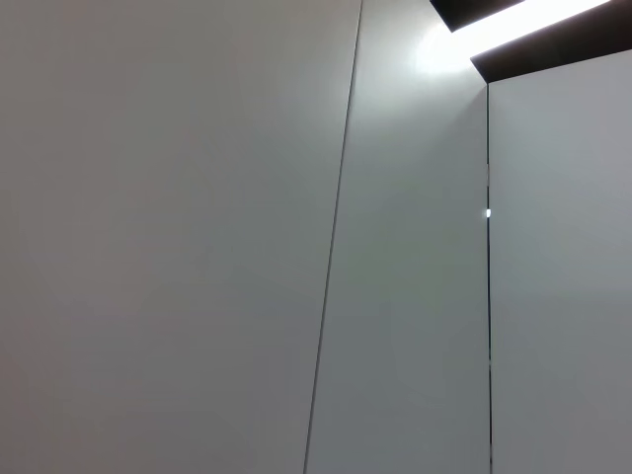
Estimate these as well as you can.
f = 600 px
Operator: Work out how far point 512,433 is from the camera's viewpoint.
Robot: 32.4 inches
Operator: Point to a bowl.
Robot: not found
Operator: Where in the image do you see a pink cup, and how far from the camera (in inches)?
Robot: not found
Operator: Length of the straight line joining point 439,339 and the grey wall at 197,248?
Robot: 16.0 inches
